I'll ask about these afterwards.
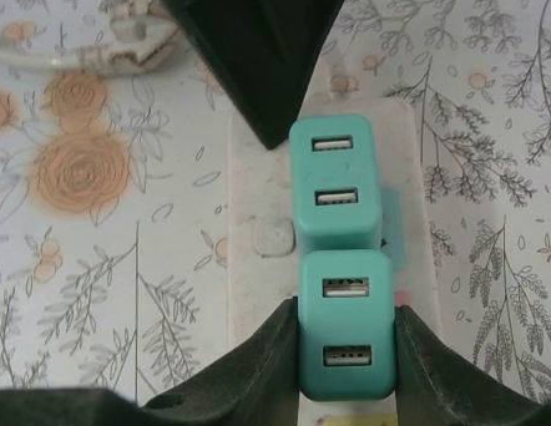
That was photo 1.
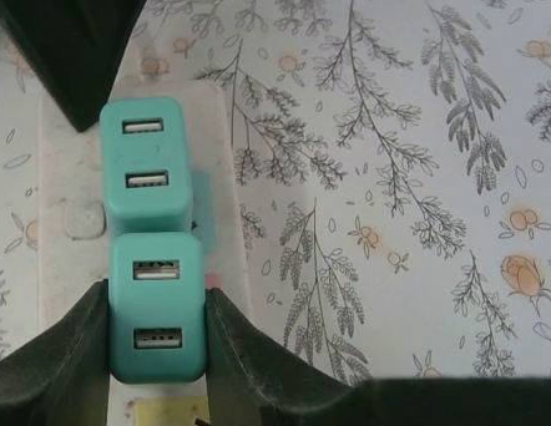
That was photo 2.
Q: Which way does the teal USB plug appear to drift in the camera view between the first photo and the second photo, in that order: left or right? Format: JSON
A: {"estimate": "left"}
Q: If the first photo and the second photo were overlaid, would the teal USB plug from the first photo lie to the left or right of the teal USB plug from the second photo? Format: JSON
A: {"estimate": "right"}
